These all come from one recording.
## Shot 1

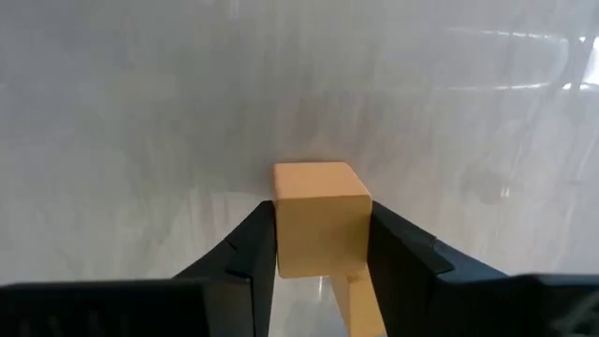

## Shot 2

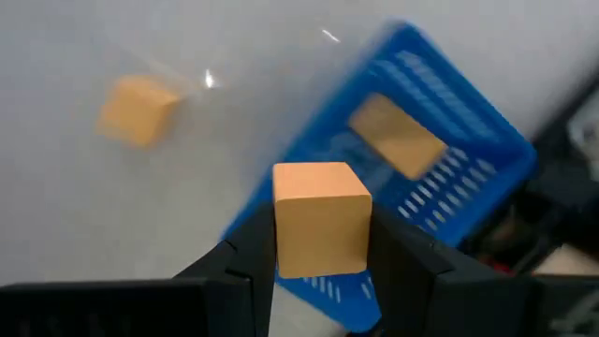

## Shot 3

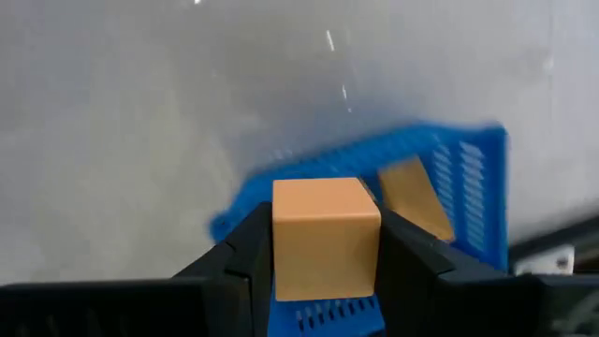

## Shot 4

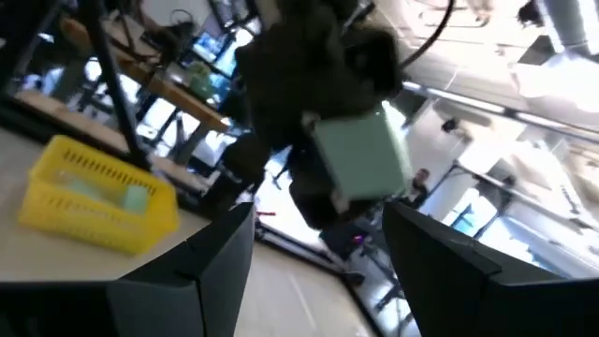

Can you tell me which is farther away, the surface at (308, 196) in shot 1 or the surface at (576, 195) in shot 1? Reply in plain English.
From the camera's viewpoint, the farther of the surface at (308, 196) in shot 1 and the surface at (576, 195) in shot 1 is the surface at (576, 195) in shot 1.
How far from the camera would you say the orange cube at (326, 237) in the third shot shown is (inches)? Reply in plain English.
The orange cube at (326, 237) in the third shot shown appears at a camera distance of 3.4 inches.
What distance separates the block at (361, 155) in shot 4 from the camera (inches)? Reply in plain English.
The estimated depth of the block at (361, 155) in shot 4 from the camera is 4.9 inches.
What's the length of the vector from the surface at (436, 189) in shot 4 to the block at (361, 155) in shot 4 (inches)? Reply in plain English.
The distance separating the surface at (436, 189) in shot 4 and the block at (361, 155) in shot 4 is roughly 185.2 inches.
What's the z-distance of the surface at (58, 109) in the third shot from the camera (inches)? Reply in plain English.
The depth of the surface at (58, 109) in the third shot is 6.7 inches.
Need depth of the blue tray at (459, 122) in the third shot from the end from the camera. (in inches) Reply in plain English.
The blue tray at (459, 122) in the third shot from the end sits 7.3 inches from the camera.
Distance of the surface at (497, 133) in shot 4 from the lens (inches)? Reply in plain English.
Looking through the camera, the surface at (497, 133) in shot 4 is about 171.3 inches away.
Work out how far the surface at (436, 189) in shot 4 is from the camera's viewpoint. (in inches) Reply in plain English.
From where the picture was taken, the surface at (436, 189) in shot 4 is about 172.4 inches away.
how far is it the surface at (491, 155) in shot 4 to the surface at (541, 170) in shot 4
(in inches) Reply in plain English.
The segment joining the surface at (491, 155) in shot 4 and the surface at (541, 170) in shot 4 has a length of 24.9 inches.
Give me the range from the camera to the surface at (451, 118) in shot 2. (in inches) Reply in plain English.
From the lens, the surface at (451, 118) in shot 2 is about 7.4 inches away.
